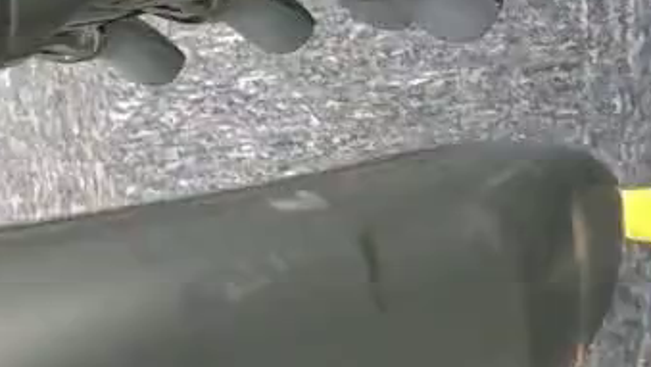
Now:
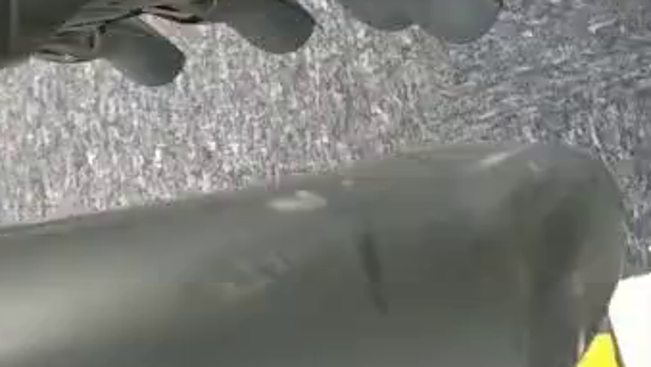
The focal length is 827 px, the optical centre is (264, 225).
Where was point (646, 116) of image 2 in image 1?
out of view
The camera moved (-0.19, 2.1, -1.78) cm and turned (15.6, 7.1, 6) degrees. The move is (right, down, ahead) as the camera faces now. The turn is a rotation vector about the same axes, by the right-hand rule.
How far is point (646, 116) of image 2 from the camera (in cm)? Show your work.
Same point in image 1: out of view, so can't triangulate
Depth by eye ≈ 63.4 cm
